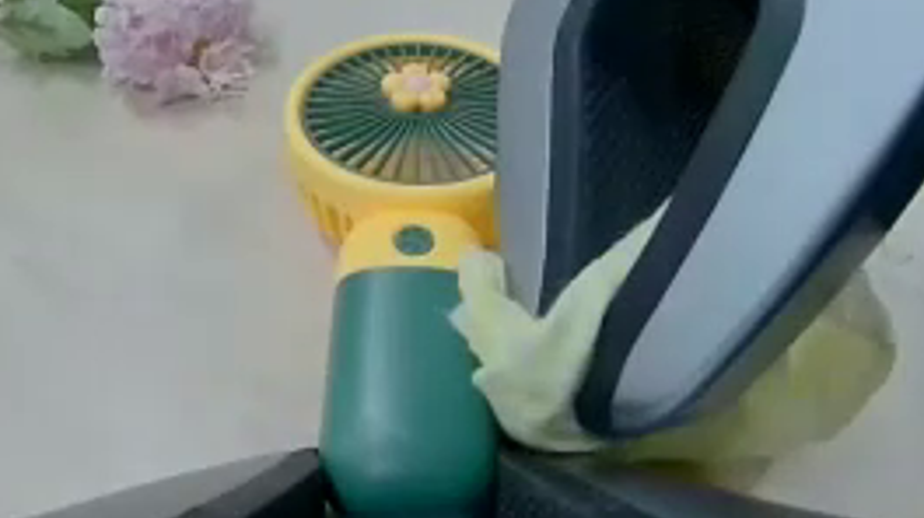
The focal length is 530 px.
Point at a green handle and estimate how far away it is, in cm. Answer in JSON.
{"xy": [407, 449], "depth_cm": 8.1}
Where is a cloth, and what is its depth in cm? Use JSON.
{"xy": [530, 355], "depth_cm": 10.2}
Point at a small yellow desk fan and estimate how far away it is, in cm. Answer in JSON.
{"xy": [390, 124], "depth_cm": 13.2}
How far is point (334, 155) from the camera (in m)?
0.128
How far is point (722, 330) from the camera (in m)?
0.086
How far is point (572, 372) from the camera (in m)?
0.101
